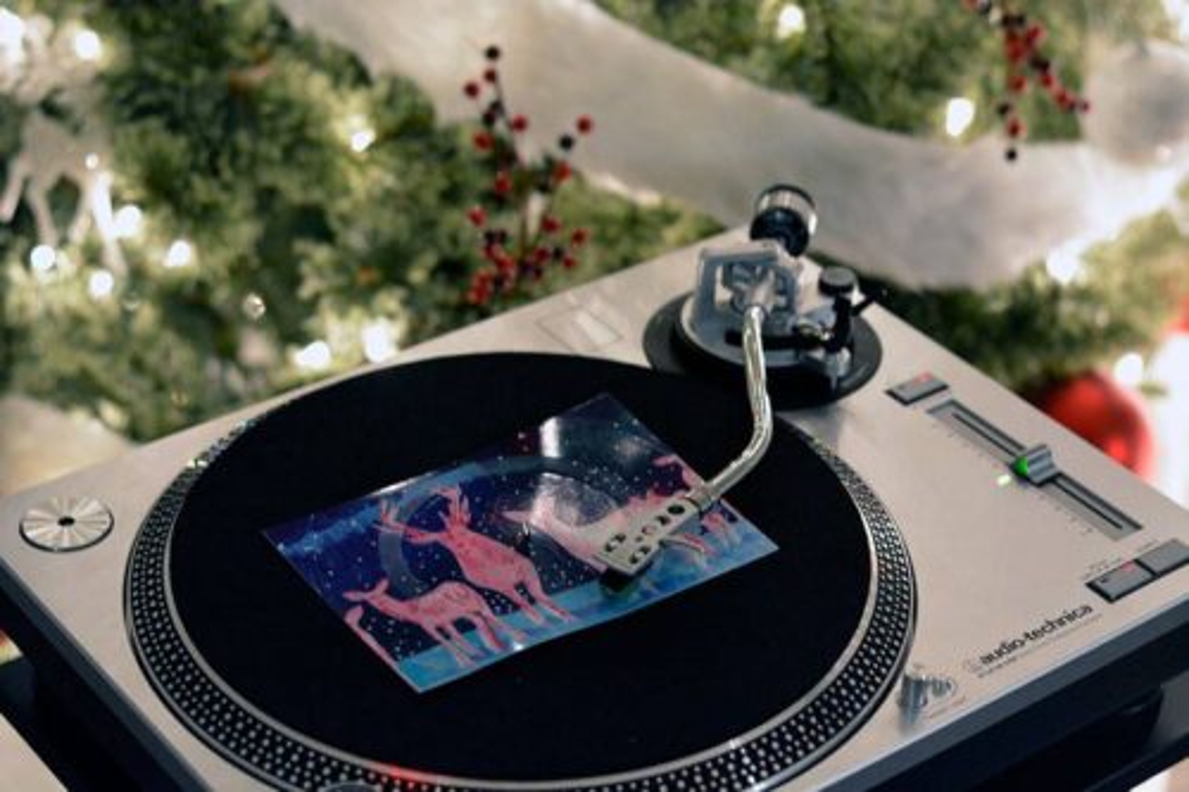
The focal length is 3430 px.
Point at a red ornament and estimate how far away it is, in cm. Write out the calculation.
Location: (1102, 419)
Edges: (1049, 386), (1154, 455)
Size in the image = √((1154 − 1049)² + (455 − 386)²) = 126 px
Real size ≈ 7.6 cm
Distance from the camera = focal length × real size ÷ size in the image = 3430 × 7.6 ÷ 126 = 206.9 cm
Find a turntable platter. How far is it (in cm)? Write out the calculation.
Location: (569, 690)
Edges: (127, 583), (911, 619)
Size in the image = √((911 − 127)² + (619 − 583)²) = 785 px
Real size ≈ 31.2 cm
Distance from the camera = focal length × real size ÷ size in the image = 3430 × 31.2 ÷ 785 = 136.3 cm
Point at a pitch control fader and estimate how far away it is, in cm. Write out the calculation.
Location: (1016, 455)
Edges: (900, 384), (1130, 533)
Size in the image = √((1130 − 900)² + (533 − 384)²) = 274 px
Real size ≈ 12.0 cm
Distance from the camera = focal length × real size ÷ size in the image = 3430 × 12.0 ÷ 274 = 150.2 cm
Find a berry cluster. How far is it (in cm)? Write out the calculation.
Location: (519, 196)
Edges: (498, 48), (524, 284)
Size in the image = √((524 − 498)² + (284 − 48)²) = 237 px
Real size ≈ 12.9 cm
Distance from the camera = focal length × real size ÷ size in the image = 3430 × 12.9 ÷ 237 = 186.7 cm
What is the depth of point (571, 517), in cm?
143.5
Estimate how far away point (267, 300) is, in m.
1.847
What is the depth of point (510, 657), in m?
1.356
